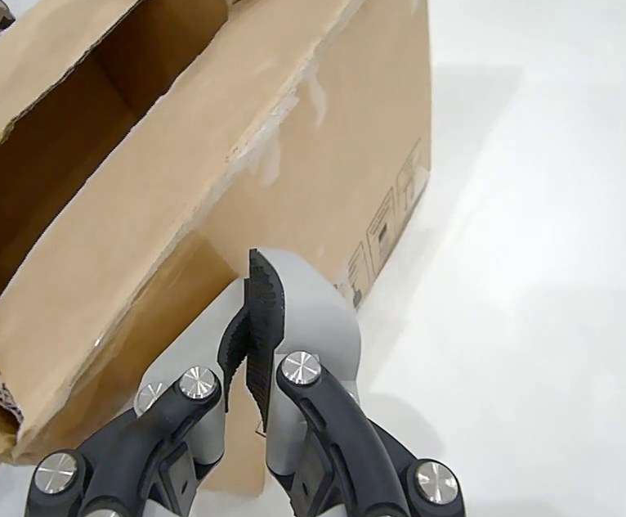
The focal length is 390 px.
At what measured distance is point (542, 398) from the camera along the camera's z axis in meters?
0.200

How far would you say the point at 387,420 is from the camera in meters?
0.214

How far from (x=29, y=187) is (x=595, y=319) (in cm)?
37.3

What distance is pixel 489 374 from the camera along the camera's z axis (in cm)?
21.3

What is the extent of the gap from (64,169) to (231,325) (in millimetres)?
270

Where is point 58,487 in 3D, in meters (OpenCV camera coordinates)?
(-0.044, 0.040, 0.060)

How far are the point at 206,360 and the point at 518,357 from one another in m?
0.182

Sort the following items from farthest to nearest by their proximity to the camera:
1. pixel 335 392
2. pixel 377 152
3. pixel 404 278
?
pixel 404 278 > pixel 377 152 > pixel 335 392

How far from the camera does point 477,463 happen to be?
0.192 m

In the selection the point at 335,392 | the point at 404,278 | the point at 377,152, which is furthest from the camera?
the point at 404,278

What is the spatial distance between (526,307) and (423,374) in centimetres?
6.8

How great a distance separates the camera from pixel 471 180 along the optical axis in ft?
0.924

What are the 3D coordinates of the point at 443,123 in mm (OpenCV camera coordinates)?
(98, -102, 317)

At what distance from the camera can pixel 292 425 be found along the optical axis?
0.270 ft

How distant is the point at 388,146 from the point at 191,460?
0.557 feet

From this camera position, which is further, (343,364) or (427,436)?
(427,436)

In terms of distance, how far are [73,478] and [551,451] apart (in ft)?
0.667

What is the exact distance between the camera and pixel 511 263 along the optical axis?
0.242 m

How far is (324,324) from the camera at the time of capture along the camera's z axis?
0.095 m

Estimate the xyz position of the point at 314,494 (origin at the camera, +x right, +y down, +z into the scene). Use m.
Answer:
(0.000, 0.048, 0.077)

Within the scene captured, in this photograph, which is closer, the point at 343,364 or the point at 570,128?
the point at 343,364

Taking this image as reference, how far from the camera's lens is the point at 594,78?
0.299 m

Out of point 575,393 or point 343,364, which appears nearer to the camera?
point 343,364
